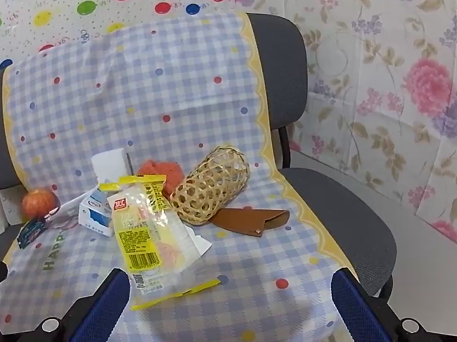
**If the wrist turned the camera away from the blue checked cloth at x=111, y=98, would it be turning right or left?**
right

**Panning which way, right or left, would bring the white paper roll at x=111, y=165 through the centre of the view before it exits?**
left

